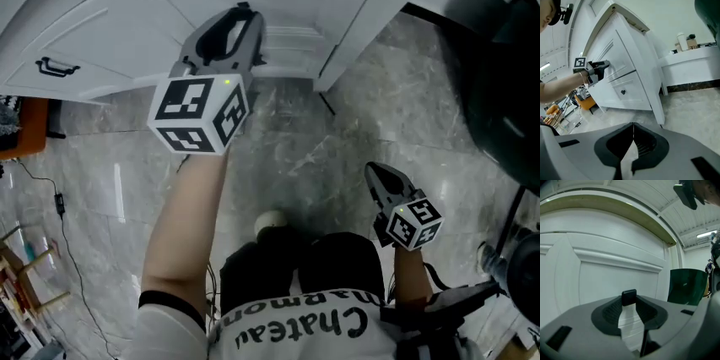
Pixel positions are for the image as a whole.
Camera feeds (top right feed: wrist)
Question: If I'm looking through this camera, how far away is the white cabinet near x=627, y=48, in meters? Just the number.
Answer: 0.248

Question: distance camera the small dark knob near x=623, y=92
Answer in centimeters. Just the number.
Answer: 40.6

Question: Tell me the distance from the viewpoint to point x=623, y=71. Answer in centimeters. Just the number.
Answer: 33.1

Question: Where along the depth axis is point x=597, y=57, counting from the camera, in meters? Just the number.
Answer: 0.380

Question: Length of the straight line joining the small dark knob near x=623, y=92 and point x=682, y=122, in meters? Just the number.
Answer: 0.470

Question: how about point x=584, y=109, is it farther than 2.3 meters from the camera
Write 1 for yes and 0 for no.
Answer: 0

